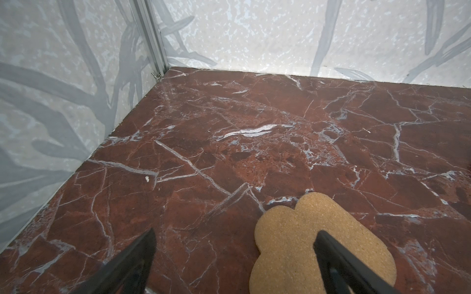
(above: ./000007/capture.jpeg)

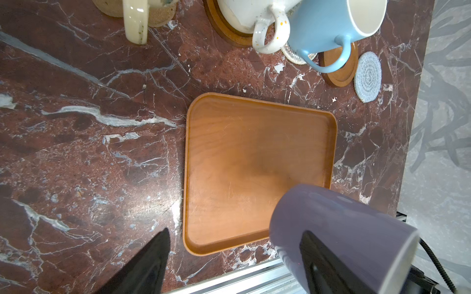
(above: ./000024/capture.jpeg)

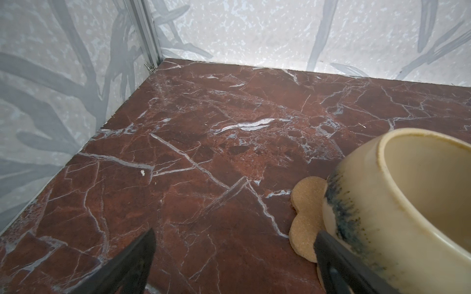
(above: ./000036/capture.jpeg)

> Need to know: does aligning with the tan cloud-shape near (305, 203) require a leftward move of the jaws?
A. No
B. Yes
A.
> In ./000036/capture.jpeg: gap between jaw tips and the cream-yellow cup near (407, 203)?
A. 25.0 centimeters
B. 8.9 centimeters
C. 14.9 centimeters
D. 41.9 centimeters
B.
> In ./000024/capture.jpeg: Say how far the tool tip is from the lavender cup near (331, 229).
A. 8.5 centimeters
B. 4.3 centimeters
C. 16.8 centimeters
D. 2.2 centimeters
A.
